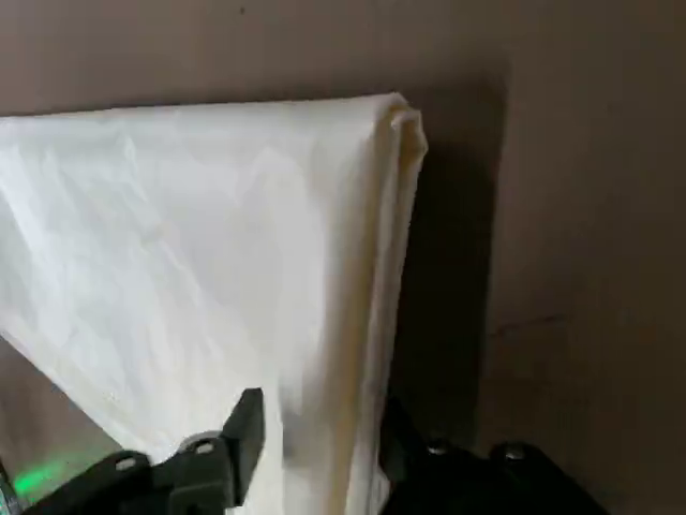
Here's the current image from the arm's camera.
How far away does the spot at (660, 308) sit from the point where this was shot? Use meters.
approx. 0.092 meters
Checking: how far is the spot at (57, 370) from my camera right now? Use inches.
approx. 14.6 inches
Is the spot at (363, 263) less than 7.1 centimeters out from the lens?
no
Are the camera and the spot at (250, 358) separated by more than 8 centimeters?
yes
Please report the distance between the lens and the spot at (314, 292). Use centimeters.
approx. 12.3 centimeters
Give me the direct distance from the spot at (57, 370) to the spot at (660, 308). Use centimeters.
approx. 44.2 centimeters
